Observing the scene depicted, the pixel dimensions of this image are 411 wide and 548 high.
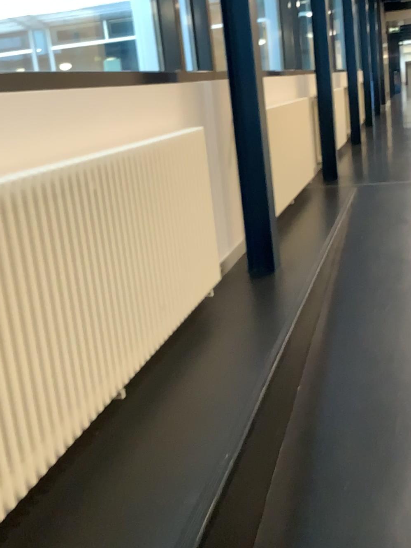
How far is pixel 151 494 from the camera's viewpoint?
1750mm

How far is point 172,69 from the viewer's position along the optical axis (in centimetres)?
335

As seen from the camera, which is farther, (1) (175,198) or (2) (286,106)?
(2) (286,106)

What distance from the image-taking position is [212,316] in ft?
10.0

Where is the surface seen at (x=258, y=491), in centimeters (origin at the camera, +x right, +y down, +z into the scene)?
(16, 63, 198)

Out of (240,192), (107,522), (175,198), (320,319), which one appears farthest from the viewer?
(240,192)

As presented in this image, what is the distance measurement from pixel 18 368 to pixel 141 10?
211 centimetres

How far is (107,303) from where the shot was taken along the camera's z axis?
6.90 ft

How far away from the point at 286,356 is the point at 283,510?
659 mm

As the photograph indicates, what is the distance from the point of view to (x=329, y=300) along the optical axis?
361 cm

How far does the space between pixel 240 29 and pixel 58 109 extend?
163 cm

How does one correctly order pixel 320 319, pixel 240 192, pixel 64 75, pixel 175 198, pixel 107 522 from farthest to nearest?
pixel 240 192 > pixel 320 319 > pixel 175 198 > pixel 64 75 > pixel 107 522

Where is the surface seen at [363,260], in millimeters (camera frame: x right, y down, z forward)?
(991, -84, 4111)

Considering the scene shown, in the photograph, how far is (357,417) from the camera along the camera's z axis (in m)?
2.60

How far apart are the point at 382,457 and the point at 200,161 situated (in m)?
1.45

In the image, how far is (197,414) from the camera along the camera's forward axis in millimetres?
2140

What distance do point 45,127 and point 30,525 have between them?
1079 millimetres

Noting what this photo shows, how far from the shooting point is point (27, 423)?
1.67 meters

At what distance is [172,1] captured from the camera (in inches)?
131

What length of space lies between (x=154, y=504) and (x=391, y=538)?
0.77 m

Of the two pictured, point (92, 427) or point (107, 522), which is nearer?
point (107, 522)

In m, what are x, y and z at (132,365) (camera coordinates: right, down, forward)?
(-0.25, 0.31, 2.29)

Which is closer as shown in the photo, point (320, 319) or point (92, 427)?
point (92, 427)
